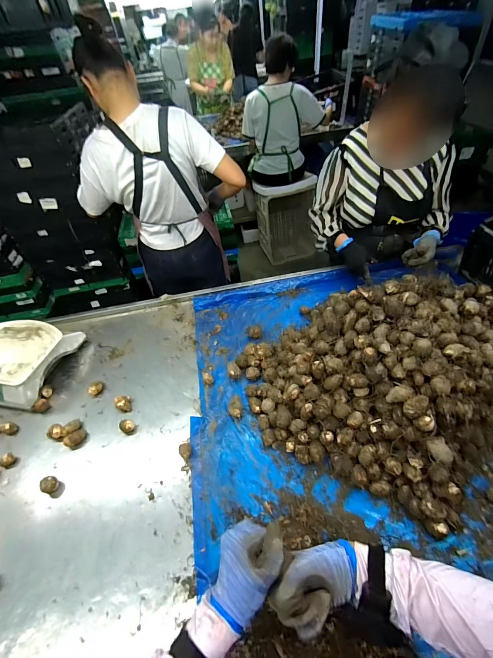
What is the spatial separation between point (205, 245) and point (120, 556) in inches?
43.54

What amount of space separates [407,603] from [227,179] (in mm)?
1192

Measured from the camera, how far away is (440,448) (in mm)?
608

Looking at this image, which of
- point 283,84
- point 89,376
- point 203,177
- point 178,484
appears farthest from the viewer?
point 283,84

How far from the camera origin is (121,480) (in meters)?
0.765

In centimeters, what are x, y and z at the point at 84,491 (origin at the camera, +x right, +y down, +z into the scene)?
(-39.4, 39.6, 76.1)

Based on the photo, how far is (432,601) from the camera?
1.167 feet

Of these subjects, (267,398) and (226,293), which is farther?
(226,293)

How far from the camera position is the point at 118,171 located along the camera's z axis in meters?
1.064

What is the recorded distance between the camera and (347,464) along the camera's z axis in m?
0.689

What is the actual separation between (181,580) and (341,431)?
0.444m

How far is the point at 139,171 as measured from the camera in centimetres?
107.5

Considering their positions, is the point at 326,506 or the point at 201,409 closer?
the point at 326,506

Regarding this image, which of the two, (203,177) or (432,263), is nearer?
(432,263)

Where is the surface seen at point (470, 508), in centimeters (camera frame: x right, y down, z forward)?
(46.5, 37.0, 62.0)

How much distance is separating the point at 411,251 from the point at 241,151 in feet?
6.160

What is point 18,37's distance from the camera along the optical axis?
4.477 feet

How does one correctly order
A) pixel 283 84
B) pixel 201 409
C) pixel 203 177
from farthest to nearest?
1. pixel 283 84
2. pixel 203 177
3. pixel 201 409

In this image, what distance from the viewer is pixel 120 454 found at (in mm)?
811

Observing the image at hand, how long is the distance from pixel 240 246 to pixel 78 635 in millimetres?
2525

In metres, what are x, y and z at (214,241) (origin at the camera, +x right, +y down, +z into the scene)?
(-0.141, -0.394, 1.399)

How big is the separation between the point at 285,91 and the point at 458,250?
1.496 m

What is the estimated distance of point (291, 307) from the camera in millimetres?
1086
